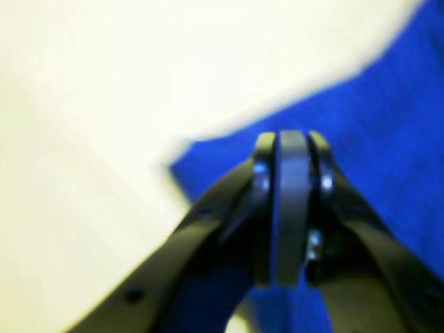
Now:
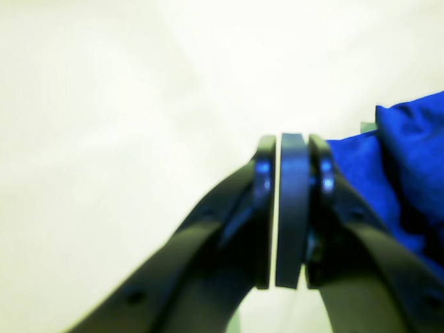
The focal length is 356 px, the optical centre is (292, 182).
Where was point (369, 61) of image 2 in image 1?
[247, 25]
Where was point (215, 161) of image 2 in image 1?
[34, 204]
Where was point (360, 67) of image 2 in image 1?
[235, 34]
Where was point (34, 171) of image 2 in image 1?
out of view
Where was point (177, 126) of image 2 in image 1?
out of view
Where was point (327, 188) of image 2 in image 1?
on the gripper
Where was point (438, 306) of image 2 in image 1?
on the gripper
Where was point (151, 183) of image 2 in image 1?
out of view
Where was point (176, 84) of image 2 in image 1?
out of view
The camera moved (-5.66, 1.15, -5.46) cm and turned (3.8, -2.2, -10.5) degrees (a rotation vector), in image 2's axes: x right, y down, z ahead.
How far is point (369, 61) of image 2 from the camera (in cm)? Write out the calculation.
Match in image 1: (247, 25)
Lens distortion: small
Corrected for the turn = (247, 25) rotated by (-3.8, 2.2, 10.5) degrees = (288, 49)
Disparity in x = 288 - 369 = -81 px
Pixels from centre = 288 - 292 = -4 px
Depth = (focal length * move right - pixels from centre * move ahead) / disparity = (356 * (-5.66) - (-4) * (-5.46)) / (-81) = (-2014.96 - 21.84) / (-81) = -2036.8 / (-81) = 25.1 cm
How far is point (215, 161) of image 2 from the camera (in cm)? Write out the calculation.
Match in image 1: (34, 204)
Lens distortion: small
Corrected for the turn = (34, 204) rotated by (-3.8, 2.2, 10.5) degrees = (52, 182)
Disparity in x = 52 - 215 = -163 px
Pixels from centre = 52 - 292 = -240 px
Depth = (focal length * move right - pixels from centre * move ahead) / disparity = (356 * (-5.66) - (-240) * (-5.46)) / (-163) = (-2014.96 - 1310.4) / (-163) = -3325.36 / (-163) = 20.4 cm
